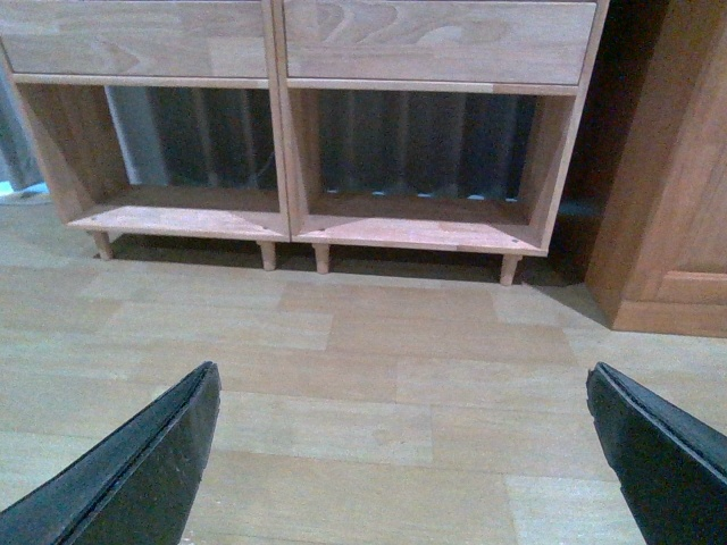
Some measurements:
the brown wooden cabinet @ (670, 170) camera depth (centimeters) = 80.0
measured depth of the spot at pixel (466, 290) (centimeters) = 112.2
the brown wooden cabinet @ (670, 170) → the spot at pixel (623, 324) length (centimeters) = 34.0
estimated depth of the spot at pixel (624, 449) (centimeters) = 8.8
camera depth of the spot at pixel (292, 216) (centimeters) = 109.1
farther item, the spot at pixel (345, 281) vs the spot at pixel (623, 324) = spot at pixel (345, 281)
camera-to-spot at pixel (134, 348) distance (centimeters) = 93.9
